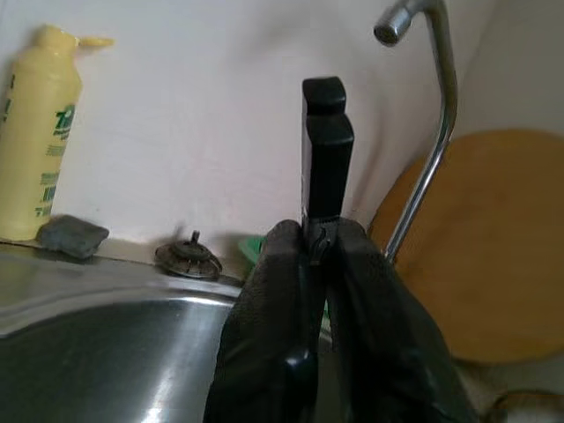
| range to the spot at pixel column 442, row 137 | 406 millimetres |
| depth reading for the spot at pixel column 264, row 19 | 375 millimetres |
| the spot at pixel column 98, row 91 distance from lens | 327 millimetres |
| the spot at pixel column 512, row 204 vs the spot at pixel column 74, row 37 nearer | The spot at pixel column 74, row 37 |
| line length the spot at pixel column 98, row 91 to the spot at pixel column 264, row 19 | 183 millimetres |
